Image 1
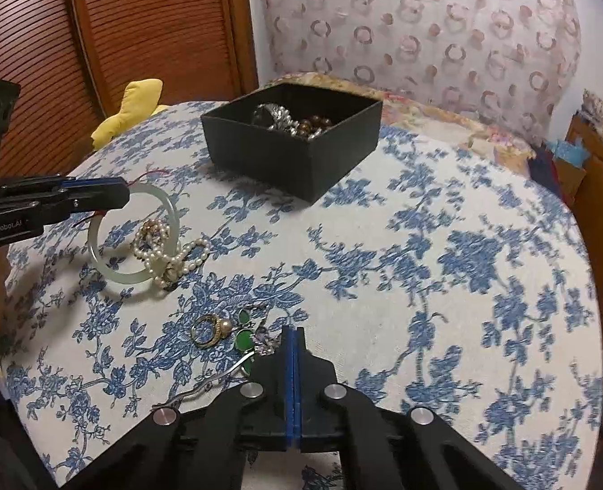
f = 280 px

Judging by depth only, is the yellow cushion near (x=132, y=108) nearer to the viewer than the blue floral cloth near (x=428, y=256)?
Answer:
No
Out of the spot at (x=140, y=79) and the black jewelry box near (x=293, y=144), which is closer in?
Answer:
The black jewelry box near (x=293, y=144) is closest.
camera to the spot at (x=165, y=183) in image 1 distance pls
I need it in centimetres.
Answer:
That's 25.8 cm.
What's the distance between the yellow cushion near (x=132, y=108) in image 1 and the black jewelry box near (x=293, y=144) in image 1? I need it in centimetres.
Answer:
Around 61.3 cm.
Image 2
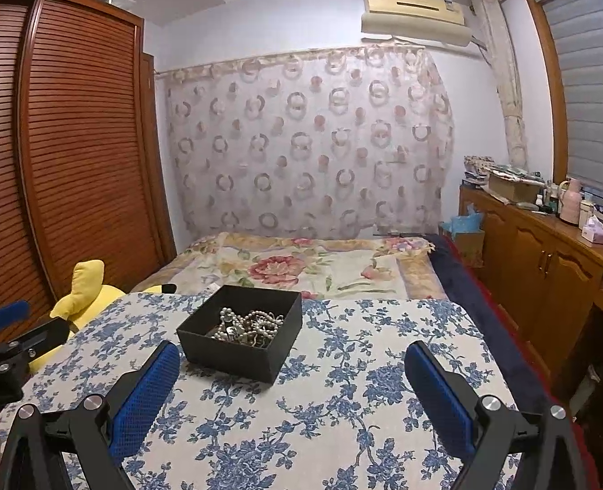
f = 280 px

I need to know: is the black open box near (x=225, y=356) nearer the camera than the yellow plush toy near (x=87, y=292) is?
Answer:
Yes
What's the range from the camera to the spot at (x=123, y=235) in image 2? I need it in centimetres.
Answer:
The spot at (x=123, y=235) in image 2 sits about 108.7 cm away.
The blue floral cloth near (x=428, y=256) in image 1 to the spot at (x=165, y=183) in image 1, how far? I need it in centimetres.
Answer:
Close to 25.4 cm.
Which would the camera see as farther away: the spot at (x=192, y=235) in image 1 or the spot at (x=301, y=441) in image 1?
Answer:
The spot at (x=192, y=235) in image 1, it's more distant.
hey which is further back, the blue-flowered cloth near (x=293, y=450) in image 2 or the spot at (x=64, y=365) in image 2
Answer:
I'd go with the spot at (x=64, y=365) in image 2.
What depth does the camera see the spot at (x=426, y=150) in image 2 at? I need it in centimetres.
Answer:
Around 191.9 cm.
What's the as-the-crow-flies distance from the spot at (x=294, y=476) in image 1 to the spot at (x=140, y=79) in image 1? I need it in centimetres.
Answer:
112.4 cm
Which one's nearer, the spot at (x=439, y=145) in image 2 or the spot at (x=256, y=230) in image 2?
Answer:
The spot at (x=439, y=145) in image 2 is in front.
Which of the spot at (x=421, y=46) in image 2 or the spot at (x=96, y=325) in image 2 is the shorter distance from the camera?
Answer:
The spot at (x=96, y=325) in image 2 sits closer.
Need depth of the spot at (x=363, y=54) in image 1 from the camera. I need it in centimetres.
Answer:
Approximately 163.9 cm.
